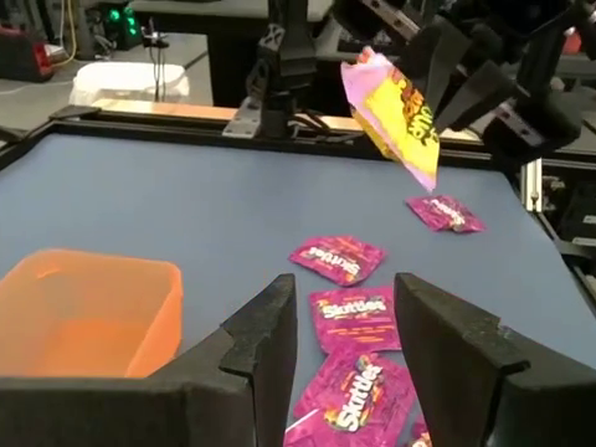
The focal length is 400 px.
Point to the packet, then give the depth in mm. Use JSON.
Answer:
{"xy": [395, 118], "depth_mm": 206}

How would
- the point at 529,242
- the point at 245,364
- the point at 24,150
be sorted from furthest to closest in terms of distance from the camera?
the point at 24,150, the point at 529,242, the point at 245,364

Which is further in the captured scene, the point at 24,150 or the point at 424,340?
the point at 24,150

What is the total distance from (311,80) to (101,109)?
37.9 cm

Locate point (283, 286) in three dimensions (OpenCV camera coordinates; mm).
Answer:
(-3, 15, 95)

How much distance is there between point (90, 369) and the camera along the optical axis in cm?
30.8

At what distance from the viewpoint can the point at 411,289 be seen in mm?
90

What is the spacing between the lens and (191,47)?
3608 mm

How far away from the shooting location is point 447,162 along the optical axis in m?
0.62

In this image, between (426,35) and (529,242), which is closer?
(426,35)

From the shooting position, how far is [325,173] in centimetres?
58.7

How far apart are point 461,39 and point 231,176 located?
37.7 cm

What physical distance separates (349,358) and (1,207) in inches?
17.69

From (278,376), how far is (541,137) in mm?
289

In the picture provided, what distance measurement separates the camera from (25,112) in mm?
2941

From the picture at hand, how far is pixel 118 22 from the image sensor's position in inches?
152.93

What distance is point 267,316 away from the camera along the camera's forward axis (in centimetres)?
7.8

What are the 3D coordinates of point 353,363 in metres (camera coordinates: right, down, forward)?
(0.044, 0.111, 0.317)
